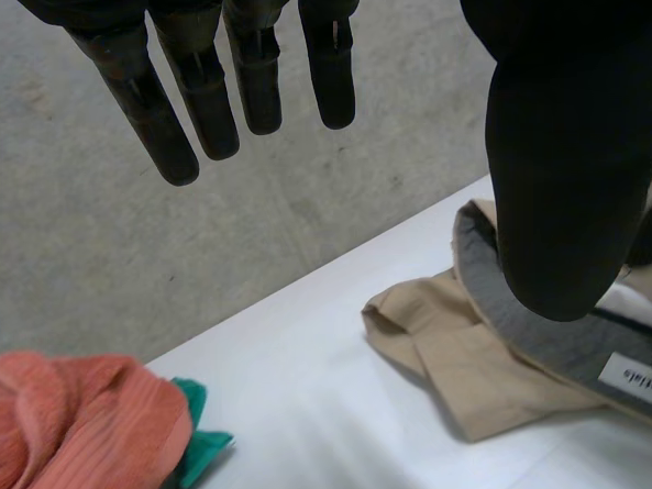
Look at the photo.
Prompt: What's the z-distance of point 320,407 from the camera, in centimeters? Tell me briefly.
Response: The distance from the camera to point 320,407 is 36 cm.

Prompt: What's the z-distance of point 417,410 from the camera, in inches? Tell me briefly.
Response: From the viewpoint of this photo, point 417,410 is 12 in away.

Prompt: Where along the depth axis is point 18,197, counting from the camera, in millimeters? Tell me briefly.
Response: The range from the camera to point 18,197 is 592 mm.

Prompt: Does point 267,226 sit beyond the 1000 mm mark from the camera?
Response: Nope.

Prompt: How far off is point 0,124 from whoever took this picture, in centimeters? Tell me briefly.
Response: From where the picture was taken, point 0,124 is about 58 cm away.

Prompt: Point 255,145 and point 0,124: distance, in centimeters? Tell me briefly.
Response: A straight line from point 255,145 to point 0,124 would be 34 cm long.

